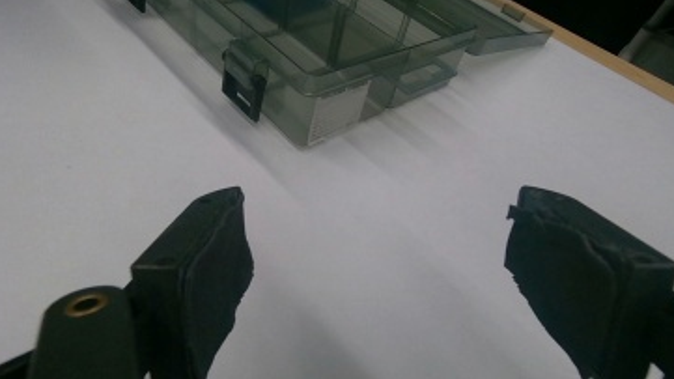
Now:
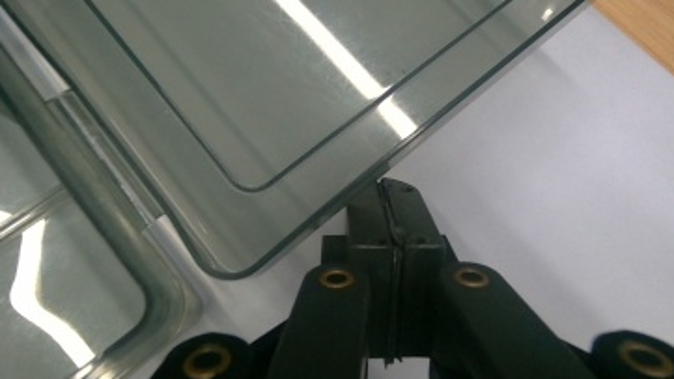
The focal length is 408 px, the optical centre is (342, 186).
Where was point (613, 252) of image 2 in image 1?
[585, 94]
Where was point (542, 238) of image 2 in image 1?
[557, 87]
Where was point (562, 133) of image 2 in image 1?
[554, 64]
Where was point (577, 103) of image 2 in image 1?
[557, 58]
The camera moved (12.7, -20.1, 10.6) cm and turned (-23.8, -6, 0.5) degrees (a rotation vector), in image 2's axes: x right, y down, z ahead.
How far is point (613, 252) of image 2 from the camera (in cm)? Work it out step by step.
Match in image 1: (585, 94)
Lens distortion: small
With the camera's turn undone = (585, 94) rotated by (23.8, 6, -0.5) degrees = (711, -138)
Shift in y = -138 - 252 = -390 px
Pixels from centre = -138 - 186 = -324 px
Depth = (focal length * move down - pixels from centre * move ahead) / shift = (408 * (-20.1) - (-324) * 10.6) / (-390) = (-8200.8 - (-3434.4)) / (-390) = -4766.4 / (-390) = 12.2 cm
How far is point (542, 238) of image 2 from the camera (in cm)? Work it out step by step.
Match in image 1: (557, 87)
Lens distortion: small
With the camera's turn undone = (557, 87) rotated by (23.8, 6, -0.5) degrees = (674, -147)
Shift in y = -147 - 238 = -385 px
Pixels from centre = -147 - 186 = -333 px
Depth = (focal length * move down - pixels from centre * move ahead) / shift = (408 * (-20.1) - (-333) * 10.6) / (-385) = (-8200.8 - (-3529.8)) / (-385) = -4671 / (-385) = 12.1 cm
